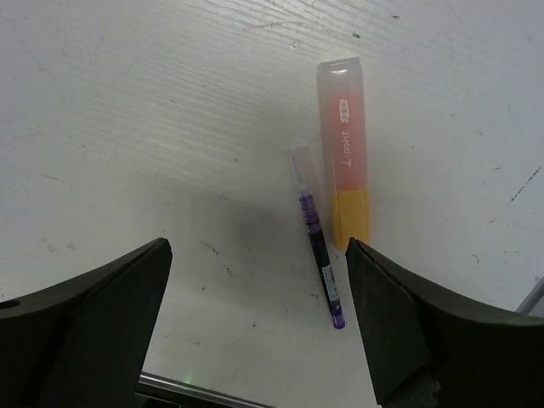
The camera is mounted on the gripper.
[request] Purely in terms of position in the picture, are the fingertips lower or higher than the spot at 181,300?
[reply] Higher.
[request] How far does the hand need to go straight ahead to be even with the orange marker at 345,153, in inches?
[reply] 2.6 in.
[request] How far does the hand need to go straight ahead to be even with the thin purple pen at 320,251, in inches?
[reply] 1.5 in.
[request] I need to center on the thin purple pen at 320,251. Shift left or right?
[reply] Right.
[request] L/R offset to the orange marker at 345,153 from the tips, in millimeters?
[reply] Right: 49 mm.
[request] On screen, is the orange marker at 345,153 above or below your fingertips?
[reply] Above.
